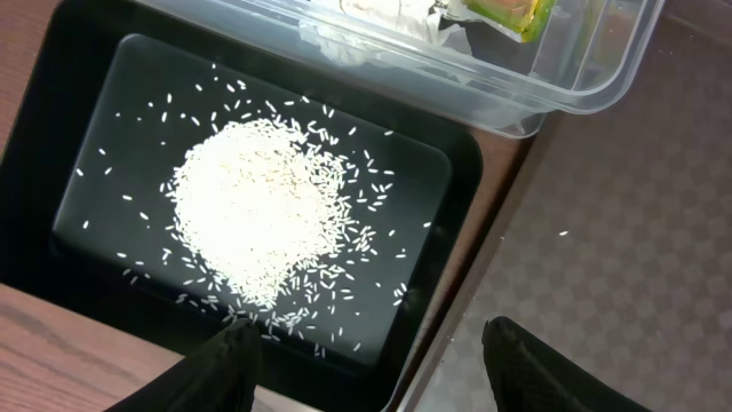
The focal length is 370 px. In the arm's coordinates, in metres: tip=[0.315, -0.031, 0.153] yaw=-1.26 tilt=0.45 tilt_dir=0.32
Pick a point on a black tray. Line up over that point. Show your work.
Black tray: at (62, 264)
Where the gripper would land: (367, 255)
Gap right in the picture ≈ -0.218 m
Gap up in the picture ≈ -0.011 m
Picture right, in the arm's axes = (cos(yaw), sin(yaw)) = (cos(-1.26), sin(-1.26)) = (0.306, -0.952)
Picture up, in the arm's axes = (-sin(yaw), cos(yaw)) = (0.952, 0.306)
Move = gap right · picture right + gap up · picture up = -0.218 · (0.306, -0.952) + (-0.011) · (0.952, 0.306) = (-0.077, 0.204) m
New position = tip + move = (0.315, -0.031) + (-0.077, 0.204) = (0.238, 0.173) m
Distance to move = √((-0.077)² + 0.204²) = 0.218 m
Lined up to begin with (within 0.02 m)? 0.218 ≥ 0.02, so no
